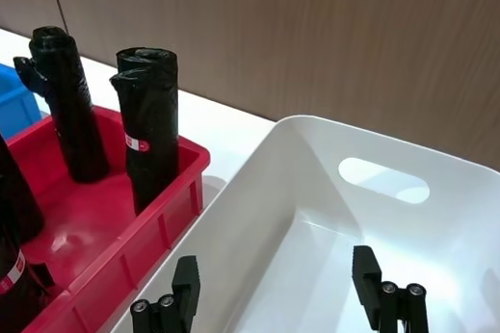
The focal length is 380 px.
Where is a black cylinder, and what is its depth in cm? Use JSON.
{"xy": [145, 81], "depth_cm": 29.0}
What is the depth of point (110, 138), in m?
0.404
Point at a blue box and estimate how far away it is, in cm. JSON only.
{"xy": [11, 102], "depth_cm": 41.3}
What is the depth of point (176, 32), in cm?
51.4
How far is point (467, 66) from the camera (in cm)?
36.5
